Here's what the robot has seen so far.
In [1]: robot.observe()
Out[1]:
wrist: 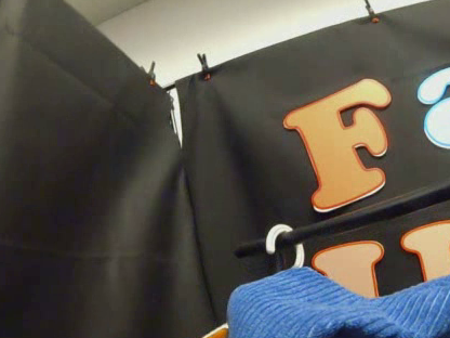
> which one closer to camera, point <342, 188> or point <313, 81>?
Point <342, 188>
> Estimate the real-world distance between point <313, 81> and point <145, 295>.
64.7 cm
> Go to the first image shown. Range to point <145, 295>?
58.1 cm
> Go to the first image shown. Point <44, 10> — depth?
52.4 cm
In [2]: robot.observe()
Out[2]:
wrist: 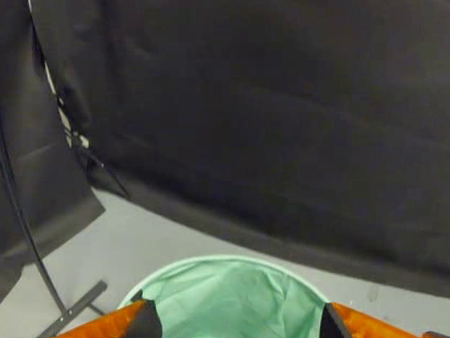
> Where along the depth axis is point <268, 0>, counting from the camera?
56.6 cm
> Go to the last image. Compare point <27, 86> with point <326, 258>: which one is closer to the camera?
Point <27, 86>
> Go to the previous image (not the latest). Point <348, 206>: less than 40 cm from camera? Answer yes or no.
No
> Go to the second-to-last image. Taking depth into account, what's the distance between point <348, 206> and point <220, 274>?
33.1 cm
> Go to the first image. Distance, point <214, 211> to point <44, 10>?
61.8 cm
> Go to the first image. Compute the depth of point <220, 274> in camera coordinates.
75.2 cm
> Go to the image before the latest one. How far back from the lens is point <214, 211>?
80.4 cm
